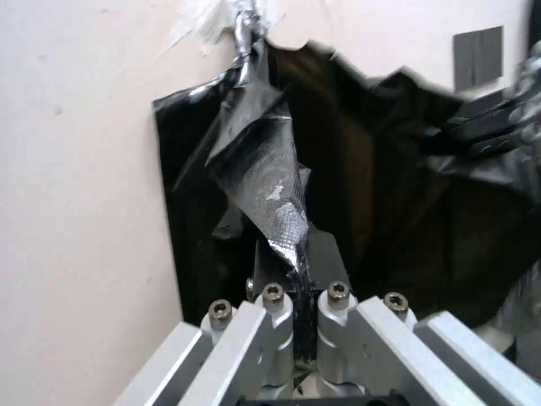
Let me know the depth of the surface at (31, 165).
30.5 cm

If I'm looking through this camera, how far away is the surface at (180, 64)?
35.3 cm

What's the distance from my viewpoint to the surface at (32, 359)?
32.2 cm

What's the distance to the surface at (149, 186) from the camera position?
35.7 cm

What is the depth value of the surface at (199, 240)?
37.8 cm

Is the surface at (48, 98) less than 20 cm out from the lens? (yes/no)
no

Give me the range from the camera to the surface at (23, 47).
29.3 cm

